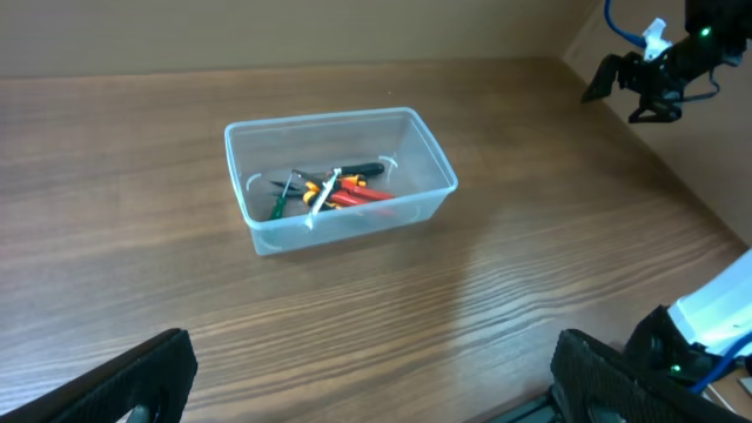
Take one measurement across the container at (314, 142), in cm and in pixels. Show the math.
Actual span ≈ 19.4 cm
Edge pixels: (330, 114), (356, 235)
Span in pixels = √((356 − 330)² + (235 − 114)²) = 124 px
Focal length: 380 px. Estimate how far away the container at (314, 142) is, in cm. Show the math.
Distance = focal length × actual span / span in pixels = 380 × 19.4 / 124 = 59.5 cm
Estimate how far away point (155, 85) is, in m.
0.691
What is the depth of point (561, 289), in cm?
60.8
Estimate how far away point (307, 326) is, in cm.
49.4
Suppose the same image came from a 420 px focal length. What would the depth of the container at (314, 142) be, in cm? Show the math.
Distance = focal length × actual span / span in pixels = 420 × 19.4 / 124 = 65.7 cm
